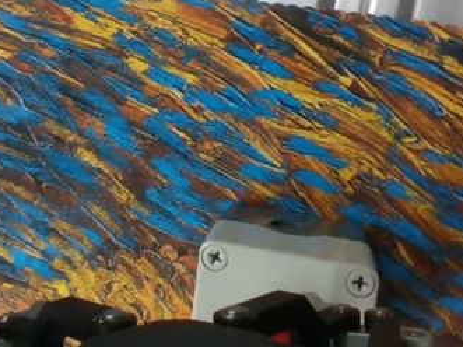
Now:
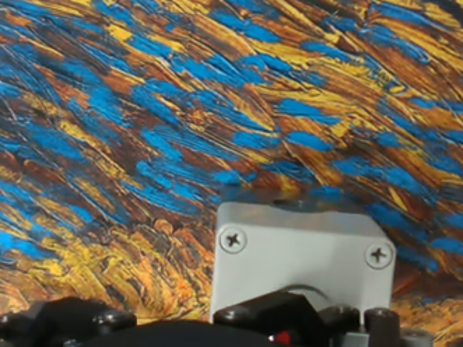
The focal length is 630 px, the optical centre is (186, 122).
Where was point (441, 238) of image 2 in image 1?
[448, 298]
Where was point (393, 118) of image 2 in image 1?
[403, 169]
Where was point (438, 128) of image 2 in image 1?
[450, 184]
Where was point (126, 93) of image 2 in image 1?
[140, 122]
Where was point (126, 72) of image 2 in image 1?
[142, 102]
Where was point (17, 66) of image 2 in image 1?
[41, 94]
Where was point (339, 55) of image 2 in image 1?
[351, 98]
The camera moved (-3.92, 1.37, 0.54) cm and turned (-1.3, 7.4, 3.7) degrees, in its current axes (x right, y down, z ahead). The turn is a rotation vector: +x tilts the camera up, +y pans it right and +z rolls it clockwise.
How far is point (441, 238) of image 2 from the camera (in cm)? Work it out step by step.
Match in image 1: (448, 298)
Lens distortion: small
Without the rotation = (448, 298) rotated by (1.3, -7.4, -3.7) degrees = (365, 261)
Shift in x = 365 − 441 = -76 px
Pixels from centre = 365 − 186 = 179 px
Depth = (focal length × move right − pixels from centre × move ahead) ÷ shift = (630 × (-3.92) − 179 × 0.54) ÷ (-76) = (-2469.6 − 96.66) ÷ (-76) = -2566.26 ÷ (-76) = 33.8 cm
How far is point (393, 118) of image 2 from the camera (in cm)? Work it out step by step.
Match in image 1: (403, 169)
Lens distortion: small
Without the rotation = (403, 169) rotated by (1.3, -7.4, -3.7) degrees = (317, 142)
Shift in x = 317 − 393 = -76 px
Pixels from centre = 317 − 186 = 131 px
Depth = (focal length × move right − pixels from centre × move ahead) ÷ shift = (630 × (-3.92) − 131 × 0.54) ÷ (-76) = (-2469.6 − 70.74) ÷ (-76) = -2540.34 ÷ (-76) = 33.4 cm
